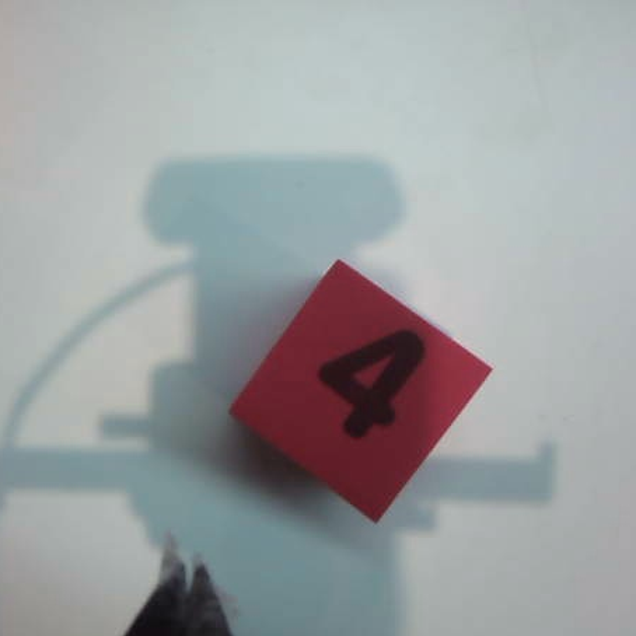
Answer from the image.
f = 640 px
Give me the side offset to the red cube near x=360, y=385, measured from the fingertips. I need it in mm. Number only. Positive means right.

38

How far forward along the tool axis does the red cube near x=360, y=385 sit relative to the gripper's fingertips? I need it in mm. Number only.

76

